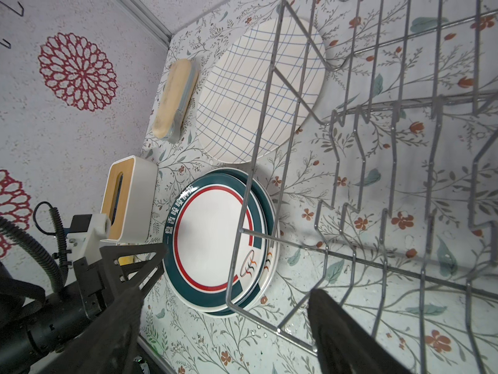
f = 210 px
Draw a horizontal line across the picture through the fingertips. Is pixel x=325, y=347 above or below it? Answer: below
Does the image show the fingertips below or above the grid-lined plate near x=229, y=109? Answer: below
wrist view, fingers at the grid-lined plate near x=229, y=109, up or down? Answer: up
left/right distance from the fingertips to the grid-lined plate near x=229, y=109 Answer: 10 mm to the right
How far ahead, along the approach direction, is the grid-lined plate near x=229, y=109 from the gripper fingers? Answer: 349 mm
